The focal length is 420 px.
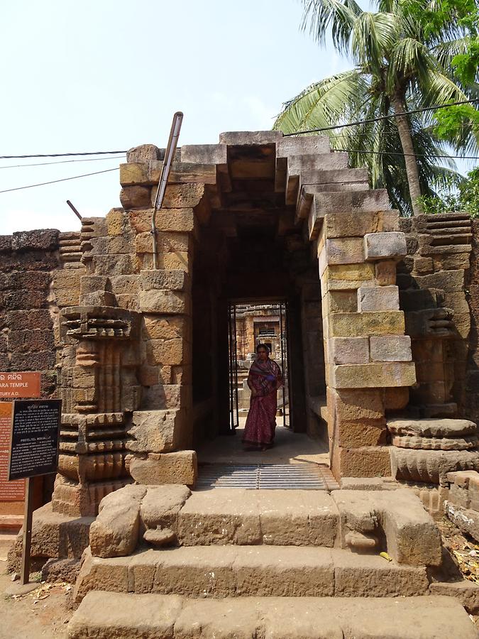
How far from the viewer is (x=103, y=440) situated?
4.27 metres

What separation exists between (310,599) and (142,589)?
120 cm

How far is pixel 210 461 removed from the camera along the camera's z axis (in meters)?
5.08

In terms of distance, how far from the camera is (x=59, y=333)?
589cm

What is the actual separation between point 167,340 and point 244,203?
8.71ft

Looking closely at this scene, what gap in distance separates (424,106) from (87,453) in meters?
13.9

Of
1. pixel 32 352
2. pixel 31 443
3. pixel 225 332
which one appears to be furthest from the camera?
pixel 225 332

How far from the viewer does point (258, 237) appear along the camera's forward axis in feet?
27.8

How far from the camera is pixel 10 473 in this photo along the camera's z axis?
399 cm

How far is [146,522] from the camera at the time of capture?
3406 mm

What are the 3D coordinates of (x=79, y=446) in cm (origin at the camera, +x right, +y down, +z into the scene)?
(-159, 126, 420)

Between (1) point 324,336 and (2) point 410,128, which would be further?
(2) point 410,128

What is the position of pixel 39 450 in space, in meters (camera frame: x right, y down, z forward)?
(-1.96, 1.28, 4.15)

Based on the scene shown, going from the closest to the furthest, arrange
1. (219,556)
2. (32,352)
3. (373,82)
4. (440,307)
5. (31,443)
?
(219,556)
(31,443)
(440,307)
(32,352)
(373,82)

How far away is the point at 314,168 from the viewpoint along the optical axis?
4.69m

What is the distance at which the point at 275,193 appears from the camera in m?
6.02

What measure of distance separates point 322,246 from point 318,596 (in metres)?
3.28

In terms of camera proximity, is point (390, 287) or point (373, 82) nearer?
point (390, 287)

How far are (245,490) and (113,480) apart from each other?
1379 millimetres

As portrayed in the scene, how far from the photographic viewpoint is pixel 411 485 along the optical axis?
13.1 ft

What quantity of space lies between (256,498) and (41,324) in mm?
4044

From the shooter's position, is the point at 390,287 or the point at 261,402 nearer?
the point at 390,287

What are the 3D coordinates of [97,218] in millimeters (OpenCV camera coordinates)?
(-1713, -1221, 5117)
